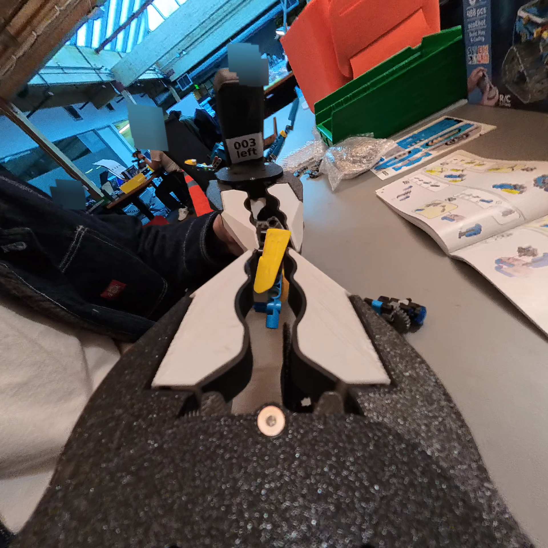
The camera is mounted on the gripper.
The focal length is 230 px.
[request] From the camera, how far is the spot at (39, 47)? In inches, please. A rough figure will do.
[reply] 140
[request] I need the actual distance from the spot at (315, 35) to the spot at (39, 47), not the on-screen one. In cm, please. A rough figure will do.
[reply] 561
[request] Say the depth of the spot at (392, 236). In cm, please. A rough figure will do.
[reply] 30
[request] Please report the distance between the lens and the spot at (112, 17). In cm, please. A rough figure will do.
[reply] 438
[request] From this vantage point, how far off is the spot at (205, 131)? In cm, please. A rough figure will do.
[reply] 348
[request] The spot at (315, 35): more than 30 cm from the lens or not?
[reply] Yes
